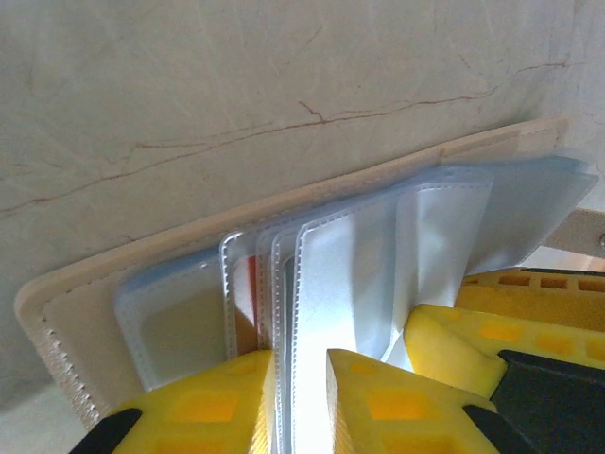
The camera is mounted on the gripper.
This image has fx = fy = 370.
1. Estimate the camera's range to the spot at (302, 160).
3.2 in.
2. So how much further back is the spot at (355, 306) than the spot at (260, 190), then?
1.0 in.
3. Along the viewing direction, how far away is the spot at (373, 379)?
2.9 in.
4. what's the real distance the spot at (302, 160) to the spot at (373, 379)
1.9 in.
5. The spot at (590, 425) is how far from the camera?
3.1 in.
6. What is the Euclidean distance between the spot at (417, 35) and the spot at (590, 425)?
3.7 in.
